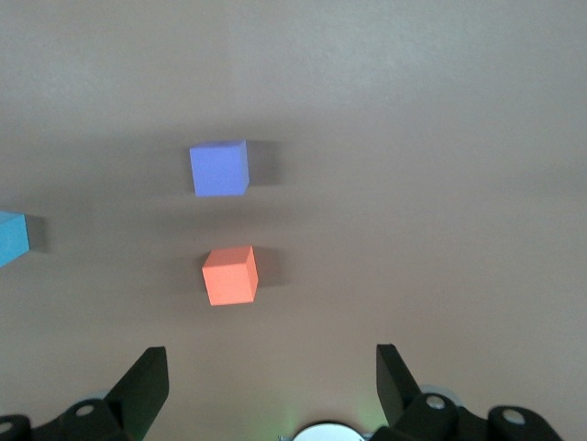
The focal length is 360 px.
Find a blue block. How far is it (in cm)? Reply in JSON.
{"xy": [13, 224], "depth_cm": 51.0}
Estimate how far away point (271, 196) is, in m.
0.508
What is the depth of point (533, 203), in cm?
49.8
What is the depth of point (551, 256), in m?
0.527
